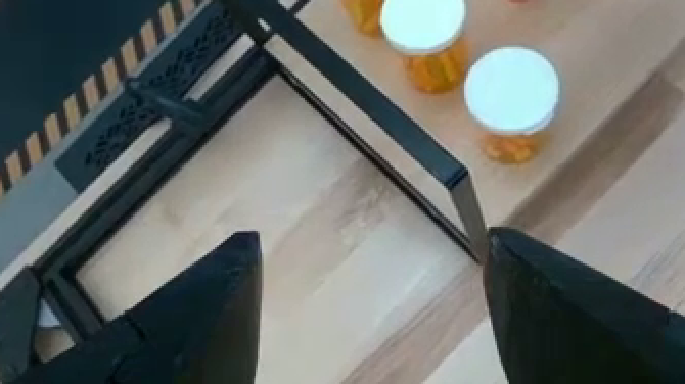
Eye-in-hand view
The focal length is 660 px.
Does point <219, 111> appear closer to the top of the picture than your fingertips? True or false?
true
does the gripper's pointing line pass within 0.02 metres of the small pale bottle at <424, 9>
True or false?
false
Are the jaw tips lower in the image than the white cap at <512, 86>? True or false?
true
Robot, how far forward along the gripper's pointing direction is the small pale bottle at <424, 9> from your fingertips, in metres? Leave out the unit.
0.262
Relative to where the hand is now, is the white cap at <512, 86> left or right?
right
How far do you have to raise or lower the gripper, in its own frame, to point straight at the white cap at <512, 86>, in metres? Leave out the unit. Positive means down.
0.029
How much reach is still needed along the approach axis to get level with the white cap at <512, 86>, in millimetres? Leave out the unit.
221
